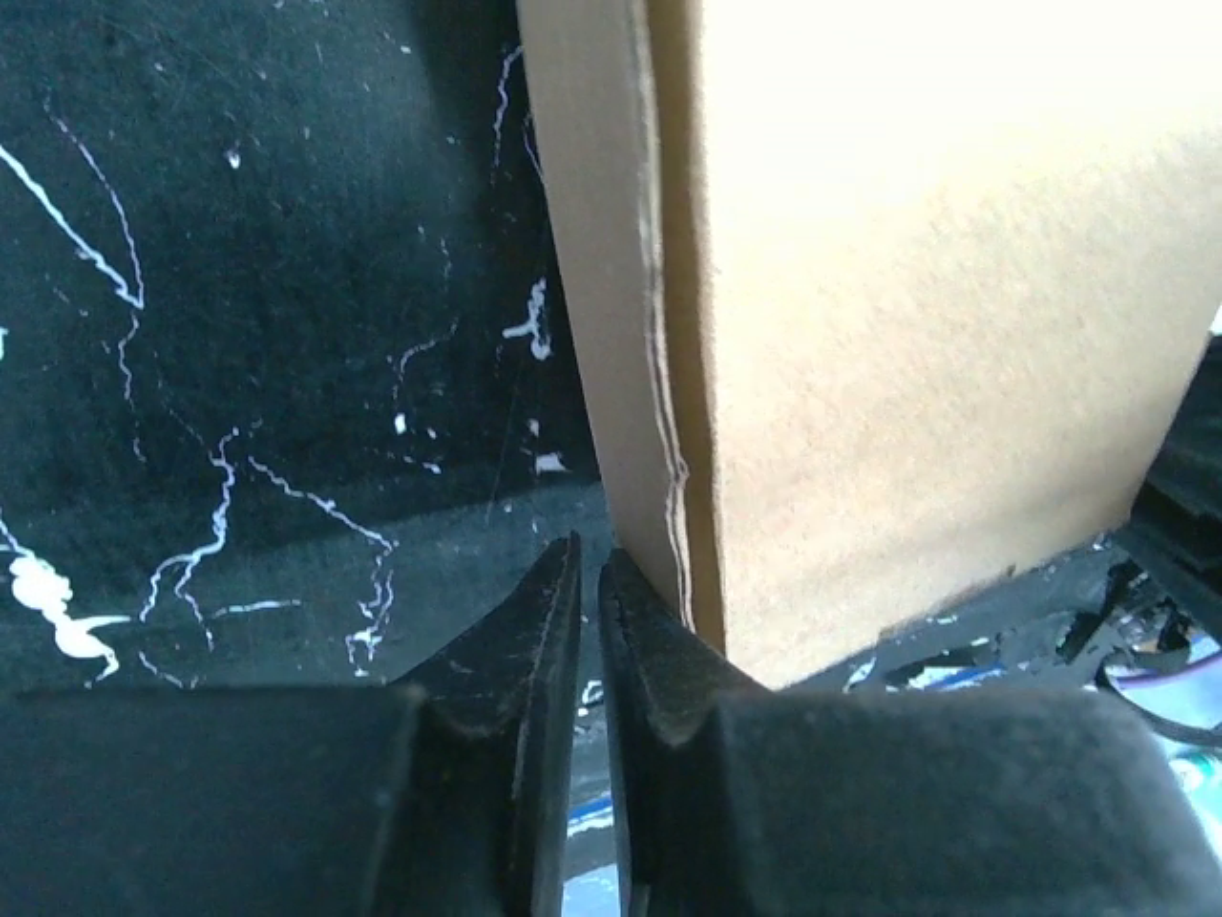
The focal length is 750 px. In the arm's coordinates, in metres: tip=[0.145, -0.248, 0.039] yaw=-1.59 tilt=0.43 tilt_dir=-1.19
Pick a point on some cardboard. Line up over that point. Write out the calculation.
Cardboard: pixel (888, 249)
Spot straight below the gripper: (549, 488)
Error right in the image ≈ 0.027 m
Error up in the image ≈ 0.074 m
Image right, in the arm's axes = (cos(yaw), sin(yaw)) = (cos(-1.59), sin(-1.59)) = (-0.019, -1.000)
Image up, in the arm's axes = (-sin(yaw), cos(yaw)) = (1.000, -0.019)
Move = error right * image right + error up * image up = 0.027 * (-0.019, -1.000) + 0.074 * (1.000, -0.019) = (0.073, -0.028) m
Target = tip + move = (0.145, -0.248) + (0.073, -0.028) = (0.218, -0.276) m
Distance to move = sqrt(0.073^2 + (-0.028)^2) = 0.078 m
Already lined up (within 0.02 m)? 0.078 >= 0.02, so no
